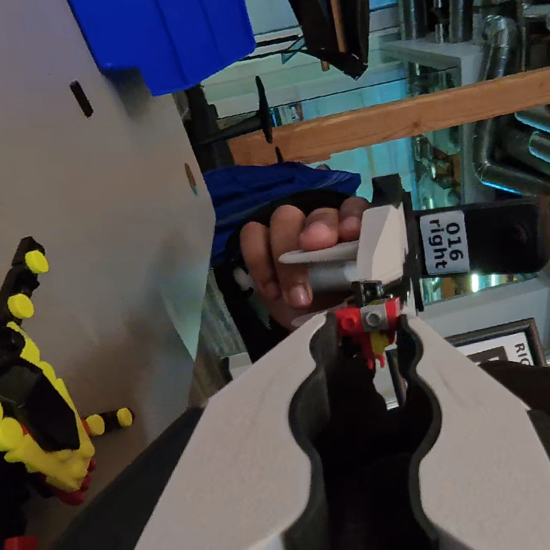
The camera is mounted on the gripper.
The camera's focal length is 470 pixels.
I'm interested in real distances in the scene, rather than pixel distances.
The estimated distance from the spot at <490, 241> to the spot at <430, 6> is 5.80 m.
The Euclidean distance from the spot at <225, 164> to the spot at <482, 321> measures 2.11 m.
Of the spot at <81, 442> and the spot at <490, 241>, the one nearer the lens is the spot at <81, 442>.
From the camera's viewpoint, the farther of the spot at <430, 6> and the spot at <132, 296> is the spot at <430, 6>.
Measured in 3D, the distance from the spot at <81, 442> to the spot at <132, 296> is 0.14 m.
